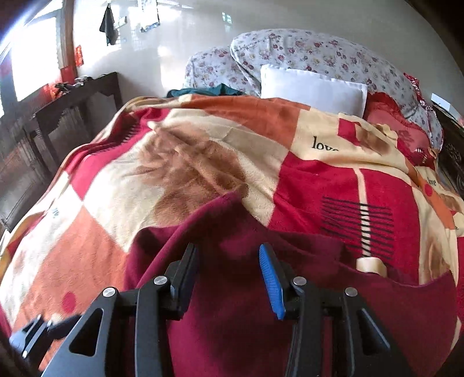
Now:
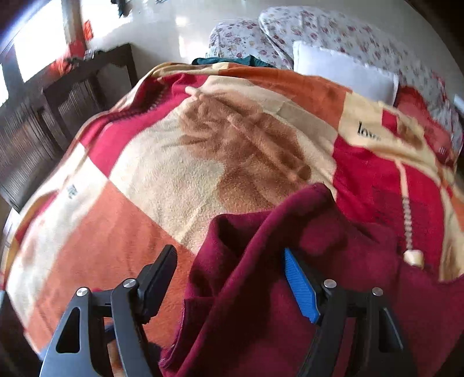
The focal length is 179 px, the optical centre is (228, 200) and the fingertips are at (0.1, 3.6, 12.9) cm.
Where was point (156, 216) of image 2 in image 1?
[112, 232]
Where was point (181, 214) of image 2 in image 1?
[128, 230]
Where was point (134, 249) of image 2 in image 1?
[96, 259]
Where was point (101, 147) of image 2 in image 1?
[80, 175]
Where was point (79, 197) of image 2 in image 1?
[60, 217]
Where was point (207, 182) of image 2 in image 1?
[148, 204]
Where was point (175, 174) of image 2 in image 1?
[127, 198]
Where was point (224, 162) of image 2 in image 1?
[165, 187]
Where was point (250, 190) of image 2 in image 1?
[180, 209]
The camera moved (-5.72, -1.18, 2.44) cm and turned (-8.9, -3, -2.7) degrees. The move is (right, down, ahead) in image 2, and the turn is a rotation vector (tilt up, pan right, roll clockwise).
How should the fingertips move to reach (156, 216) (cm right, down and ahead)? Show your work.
Same point in image 1: (112, 232)
Lens distortion: too large to triangulate
Depth: about 15.7 cm
Right of the camera: about -6.8 cm
Down from the camera: about 1.5 cm
Offset = (right, down, depth) - fingertips = (-6.8, 1.5, 15.7) - (0.1, 3.6, 12.9) = (-6.9, -2.1, 2.8) cm
If I closed now, would that point be between the fingertips? no
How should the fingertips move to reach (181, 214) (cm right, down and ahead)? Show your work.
Same point in image 1: (128, 230)
Lens distortion: too large to triangulate
Depth: about 15.0 cm
Right of the camera: about -4.1 cm
Down from the camera: about 1.2 cm
Offset = (right, down, depth) - fingertips = (-4.1, 1.2, 15.0) - (0.1, 3.6, 12.9) = (-4.2, -2.4, 2.1) cm
If I closed now, would that point be between the fingertips? no
